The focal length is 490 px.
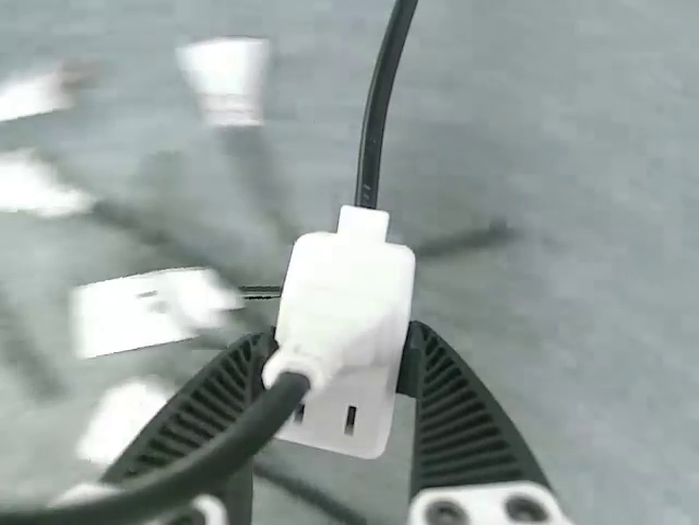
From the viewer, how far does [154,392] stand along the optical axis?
0.715 feet

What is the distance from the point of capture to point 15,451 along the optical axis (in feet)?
0.700

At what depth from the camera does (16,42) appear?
0.738 ft

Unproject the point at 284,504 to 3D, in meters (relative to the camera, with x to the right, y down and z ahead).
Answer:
(-0.033, 0.106, 0.217)

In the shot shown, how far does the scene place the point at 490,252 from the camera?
0.228 metres

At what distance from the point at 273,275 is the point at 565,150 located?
148mm

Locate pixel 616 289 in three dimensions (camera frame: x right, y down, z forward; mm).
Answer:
(119, 12, 229)

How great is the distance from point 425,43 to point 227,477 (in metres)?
0.212

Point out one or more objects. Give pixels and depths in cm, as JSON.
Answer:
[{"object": "white outlet socket", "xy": [344, 289], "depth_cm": 12.3}]

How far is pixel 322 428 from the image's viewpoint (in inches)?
4.90

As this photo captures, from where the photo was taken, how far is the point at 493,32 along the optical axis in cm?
23.3

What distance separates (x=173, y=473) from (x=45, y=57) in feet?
0.742

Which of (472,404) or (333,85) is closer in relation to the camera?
(472,404)

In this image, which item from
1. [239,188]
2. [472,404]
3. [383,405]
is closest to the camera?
[472,404]

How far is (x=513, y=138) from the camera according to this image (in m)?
0.231

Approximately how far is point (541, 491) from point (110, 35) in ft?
0.818

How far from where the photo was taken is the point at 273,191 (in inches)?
8.85

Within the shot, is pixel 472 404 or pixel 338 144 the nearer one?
pixel 472 404
